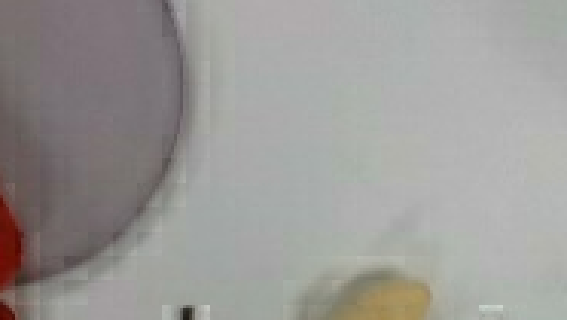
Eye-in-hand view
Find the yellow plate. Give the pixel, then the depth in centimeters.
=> yellow plate not found
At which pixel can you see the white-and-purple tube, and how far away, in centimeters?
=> not visible
